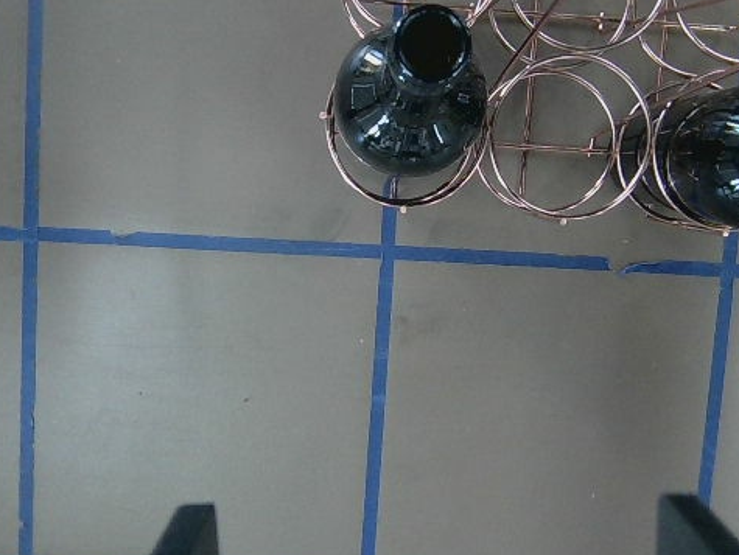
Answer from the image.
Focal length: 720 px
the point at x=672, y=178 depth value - 14.5 inches
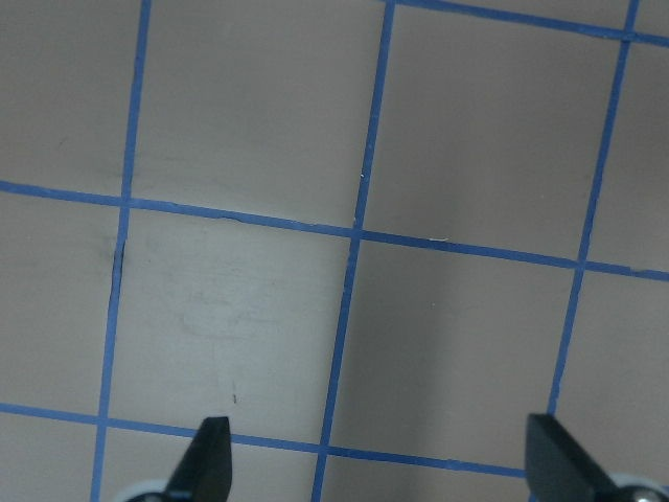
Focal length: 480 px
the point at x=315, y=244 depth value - 20.0 inches
